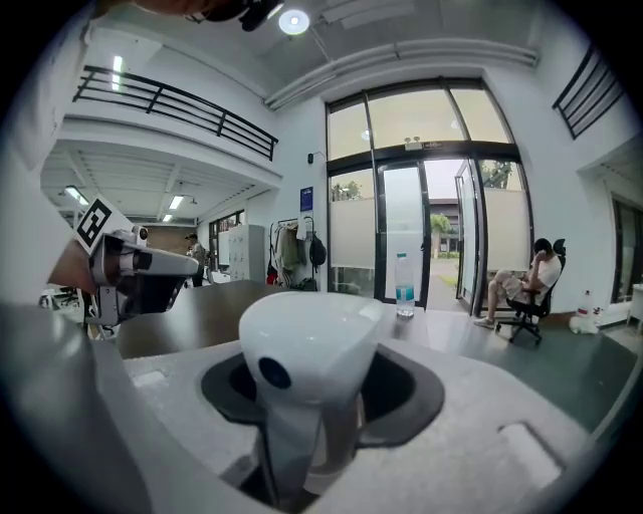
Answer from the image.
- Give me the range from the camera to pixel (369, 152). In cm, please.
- 228.5 cm
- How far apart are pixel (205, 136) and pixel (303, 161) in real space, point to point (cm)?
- 178.1 cm
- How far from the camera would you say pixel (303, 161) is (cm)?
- 269.0 cm
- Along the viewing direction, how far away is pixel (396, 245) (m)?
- 2.286 m
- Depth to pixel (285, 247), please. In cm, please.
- 240.7 cm
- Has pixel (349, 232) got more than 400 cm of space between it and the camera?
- no
